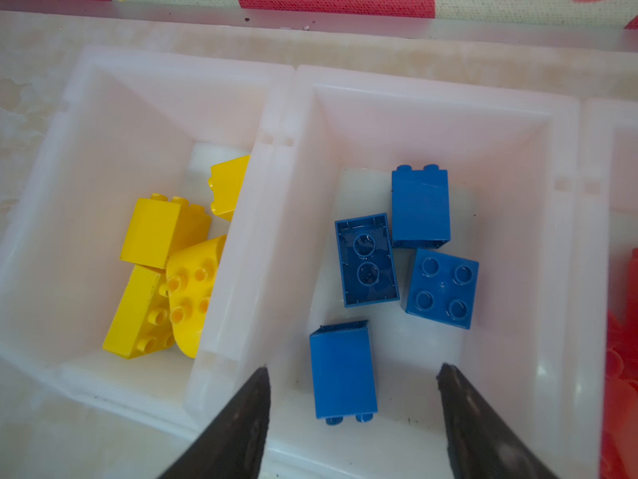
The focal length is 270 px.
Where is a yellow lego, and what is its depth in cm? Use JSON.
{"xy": [227, 173], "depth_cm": 16.9}
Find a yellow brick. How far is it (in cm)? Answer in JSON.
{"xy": [168, 225], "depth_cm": 16.7}
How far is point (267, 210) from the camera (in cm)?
11.2
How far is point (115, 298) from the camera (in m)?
0.170
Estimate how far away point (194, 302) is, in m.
0.148
